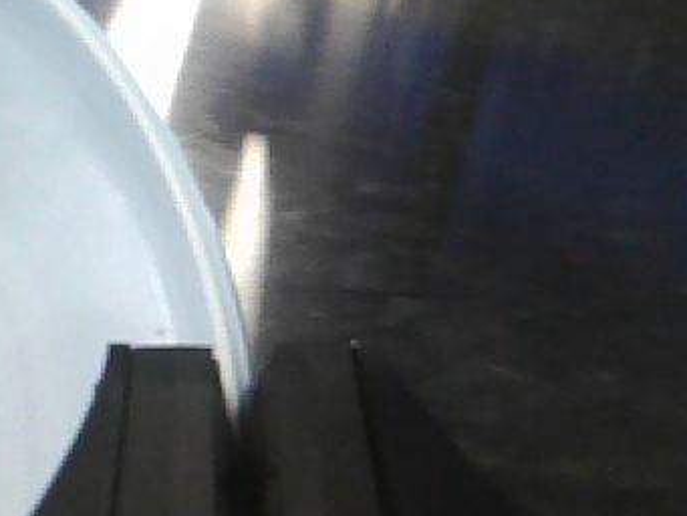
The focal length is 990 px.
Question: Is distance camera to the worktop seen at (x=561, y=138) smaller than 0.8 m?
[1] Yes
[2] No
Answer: [1] Yes

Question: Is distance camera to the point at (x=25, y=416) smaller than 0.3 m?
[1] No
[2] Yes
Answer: [2] Yes

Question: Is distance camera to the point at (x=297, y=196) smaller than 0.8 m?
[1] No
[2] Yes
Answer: [2] Yes

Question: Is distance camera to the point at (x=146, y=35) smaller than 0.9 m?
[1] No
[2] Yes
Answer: [2] Yes

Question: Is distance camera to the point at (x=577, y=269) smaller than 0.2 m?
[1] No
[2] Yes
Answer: [1] No

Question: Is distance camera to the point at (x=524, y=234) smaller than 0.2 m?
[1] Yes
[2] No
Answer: [2] No

